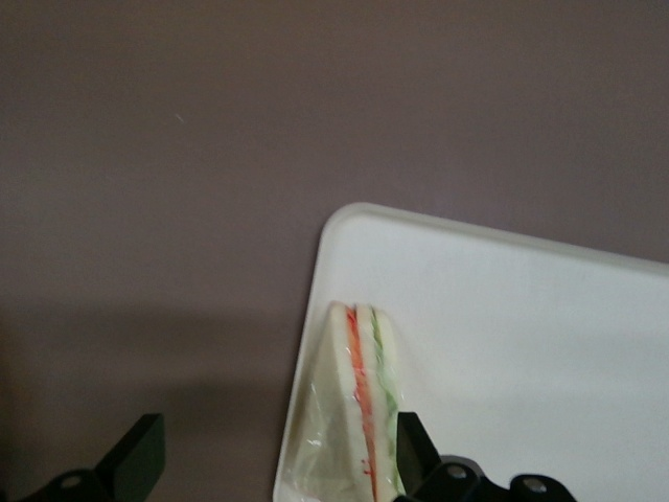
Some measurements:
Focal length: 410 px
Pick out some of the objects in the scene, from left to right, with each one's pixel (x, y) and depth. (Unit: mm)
- wrapped sandwich: [344, 436], 280 mm
- white tray: [518, 354], 342 mm

